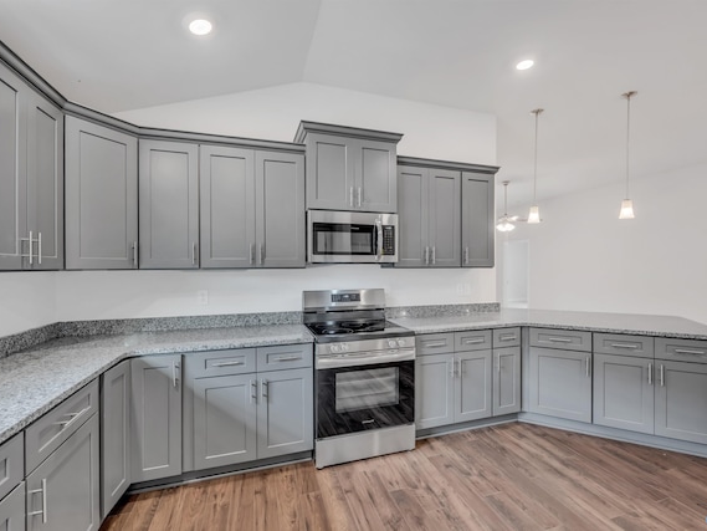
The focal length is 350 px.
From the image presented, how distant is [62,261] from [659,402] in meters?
4.24

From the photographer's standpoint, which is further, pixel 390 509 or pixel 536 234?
pixel 536 234

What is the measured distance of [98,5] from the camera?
177 centimetres

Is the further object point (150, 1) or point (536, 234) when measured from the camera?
point (536, 234)

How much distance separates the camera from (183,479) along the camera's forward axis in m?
2.32

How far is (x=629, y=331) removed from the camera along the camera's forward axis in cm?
270

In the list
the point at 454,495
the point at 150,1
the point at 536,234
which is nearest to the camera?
the point at 150,1

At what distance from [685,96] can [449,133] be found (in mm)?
2232

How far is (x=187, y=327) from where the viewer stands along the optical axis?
2814 millimetres

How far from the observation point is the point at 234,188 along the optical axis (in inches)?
104

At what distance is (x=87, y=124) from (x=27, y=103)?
431mm

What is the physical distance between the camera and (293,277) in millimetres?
3099

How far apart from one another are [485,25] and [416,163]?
111cm

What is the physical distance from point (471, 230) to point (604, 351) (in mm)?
1487

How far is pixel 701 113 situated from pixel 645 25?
219 centimetres

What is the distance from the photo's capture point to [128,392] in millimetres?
2113

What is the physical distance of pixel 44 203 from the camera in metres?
1.90

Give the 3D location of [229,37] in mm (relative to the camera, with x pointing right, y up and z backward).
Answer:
(-815, 1496, -2304)

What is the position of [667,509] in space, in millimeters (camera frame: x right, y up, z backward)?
(1864, -1443, -2026)

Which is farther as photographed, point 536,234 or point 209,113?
point 536,234

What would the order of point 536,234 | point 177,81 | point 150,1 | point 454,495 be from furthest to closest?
1. point 536,234
2. point 177,81
3. point 454,495
4. point 150,1

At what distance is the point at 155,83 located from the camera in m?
2.59

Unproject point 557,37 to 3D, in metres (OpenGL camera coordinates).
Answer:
(1.49, 1.66, -2.51)
